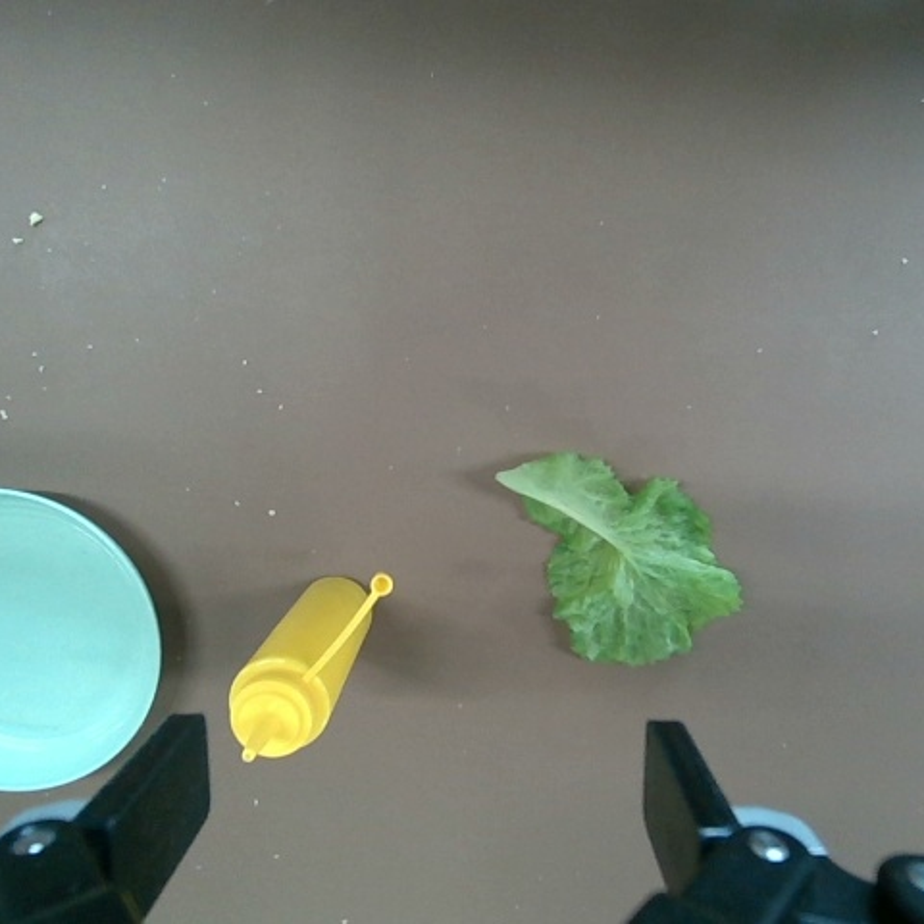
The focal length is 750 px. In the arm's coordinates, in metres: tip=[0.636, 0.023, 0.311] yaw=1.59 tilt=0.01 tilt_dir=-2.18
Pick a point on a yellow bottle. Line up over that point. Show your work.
Yellow bottle: pixel (287, 692)
Spot straight below the gripper: (465, 505)
Gap right in the image ≈ -0.078 m
Gap up in the image ≈ -0.061 m
Image right, in the arm's axes = (cos(yaw), sin(yaw)) = (cos(1.59), sin(1.59)) = (-0.019, 1.000)
Image up, in the arm's axes = (-sin(yaw), cos(yaw)) = (-1.000, -0.019)
Move = gap right * image right + gap up * image up = -0.078 * (-0.019, 1.000) + (-0.061) * (-1.000, -0.019) = (0.062, -0.077) m
New position = tip + move = (0.636, 0.023) + (0.062, -0.077) = (0.698, -0.054) m
Distance to move = sqrt(0.062^2 + (-0.077)^2) = 0.099 m
Lined up already (within 0.02 m)? 0.099 >= 0.02, so no
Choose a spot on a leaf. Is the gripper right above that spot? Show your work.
Leaf: pixel (638, 578)
Spot straight below the gripper: (465, 505)
Gap right in the image ≈ 0.106 m
Gap up in the image ≈ -0.045 m
Image right, in the arm's axes = (cos(yaw), sin(yaw)) = (cos(1.59), sin(1.59)) = (-0.019, 1.000)
Image up, in the arm's axes = (-sin(yaw), cos(yaw)) = (-1.000, -0.019)
Move = gap right * image right + gap up * image up = 0.106 * (-0.019, 1.000) + (-0.045) * (-1.000, -0.019) = (0.043, 0.107) m
New position = tip + move = (0.636, 0.023) + (0.043, 0.107) = (0.679, 0.130) m
Distance to move = sqrt(0.043^2 + 0.107^2) = 0.115 m
Lined up (within 0.02 m)? 0.115 >= 0.02, so no
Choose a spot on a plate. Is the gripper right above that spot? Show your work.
Plate: pixel (12, 640)
Spot straight below the gripper: (465, 505)
Gap right in the image ≈ -0.298 m
Gap up in the image ≈ -0.084 m
Image right, in the arm's axes = (cos(yaw), sin(yaw)) = (cos(1.59), sin(1.59)) = (-0.019, 1.000)
Image up, in the arm's axes = (-sin(yaw), cos(yaw)) = (-1.000, -0.019)
Move = gap right * image right + gap up * image up = -0.298 * (-0.019, 1.000) + (-0.084) * (-1.000, -0.019) = (0.090, -0.296) m
New position = tip + move = (0.636, 0.023) + (0.090, -0.296) = (0.726, -0.273) m
Distance to move = sqrt(0.090^2 + (-0.296)^2) = 0.309 m
Lined up (within 0.02 m)? 0.309 >= 0.02, so no
